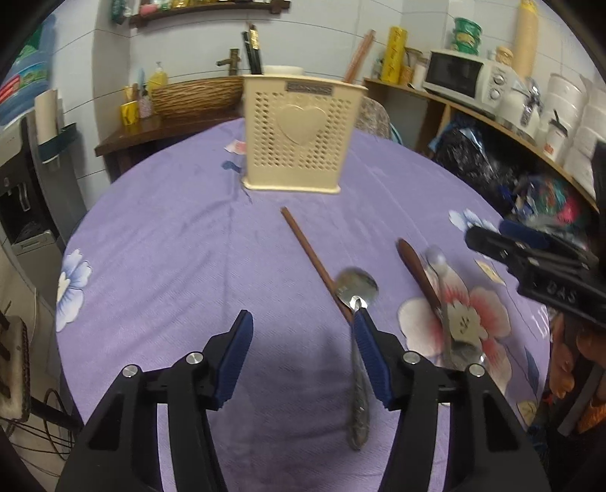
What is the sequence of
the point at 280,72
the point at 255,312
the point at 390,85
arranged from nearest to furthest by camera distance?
the point at 255,312 < the point at 280,72 < the point at 390,85

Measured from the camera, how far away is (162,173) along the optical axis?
31.5 cm

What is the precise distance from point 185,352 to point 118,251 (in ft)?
0.486

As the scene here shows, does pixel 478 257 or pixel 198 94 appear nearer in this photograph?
pixel 478 257

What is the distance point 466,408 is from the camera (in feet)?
0.155

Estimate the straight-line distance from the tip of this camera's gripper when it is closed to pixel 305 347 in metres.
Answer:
0.043

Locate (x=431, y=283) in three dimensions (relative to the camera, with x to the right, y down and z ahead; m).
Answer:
(0.133, 0.030, 0.215)

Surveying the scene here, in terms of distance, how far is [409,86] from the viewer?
788 mm

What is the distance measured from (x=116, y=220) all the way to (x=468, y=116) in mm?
1082

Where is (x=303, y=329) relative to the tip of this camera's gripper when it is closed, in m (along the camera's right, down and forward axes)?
(0.001, 0.022, 0.039)

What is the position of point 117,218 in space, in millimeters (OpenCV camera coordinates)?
(-244, -48, 231)

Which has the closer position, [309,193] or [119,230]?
[119,230]

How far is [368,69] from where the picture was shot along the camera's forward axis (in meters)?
0.998

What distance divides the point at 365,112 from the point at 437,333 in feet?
2.852

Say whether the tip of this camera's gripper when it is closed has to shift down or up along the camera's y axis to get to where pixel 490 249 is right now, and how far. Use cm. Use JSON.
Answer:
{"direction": "up", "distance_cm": 3.8}

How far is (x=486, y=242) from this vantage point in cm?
12.1

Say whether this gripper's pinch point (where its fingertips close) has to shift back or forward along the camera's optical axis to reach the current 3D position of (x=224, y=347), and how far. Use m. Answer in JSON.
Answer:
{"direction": "back", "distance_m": 0.047}

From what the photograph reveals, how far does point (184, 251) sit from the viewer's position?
0.208 meters

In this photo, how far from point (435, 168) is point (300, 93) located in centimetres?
41.8

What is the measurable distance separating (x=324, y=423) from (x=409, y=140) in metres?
1.355

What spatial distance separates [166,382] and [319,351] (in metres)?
0.114

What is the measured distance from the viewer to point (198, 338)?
151mm

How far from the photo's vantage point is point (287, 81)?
198 mm

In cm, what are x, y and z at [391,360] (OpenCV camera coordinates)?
(3.3, 4.0, 7.6)

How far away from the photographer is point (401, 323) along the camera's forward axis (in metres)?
0.180

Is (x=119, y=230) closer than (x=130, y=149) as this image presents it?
Yes

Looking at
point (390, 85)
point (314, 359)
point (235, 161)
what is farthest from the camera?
point (390, 85)
